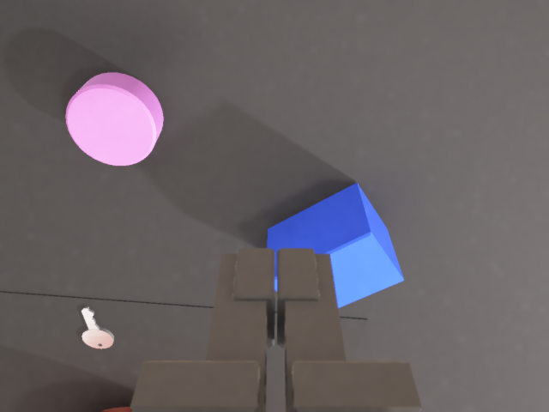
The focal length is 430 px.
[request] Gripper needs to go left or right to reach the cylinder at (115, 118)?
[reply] left
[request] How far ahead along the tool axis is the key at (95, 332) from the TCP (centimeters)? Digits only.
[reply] 14.7
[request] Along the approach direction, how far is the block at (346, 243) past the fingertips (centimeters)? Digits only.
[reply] 10.1
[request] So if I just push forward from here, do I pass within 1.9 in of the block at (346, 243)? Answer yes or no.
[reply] no
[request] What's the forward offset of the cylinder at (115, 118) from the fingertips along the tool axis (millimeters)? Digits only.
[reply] 130
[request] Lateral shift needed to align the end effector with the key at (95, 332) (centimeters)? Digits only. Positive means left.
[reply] 14.9
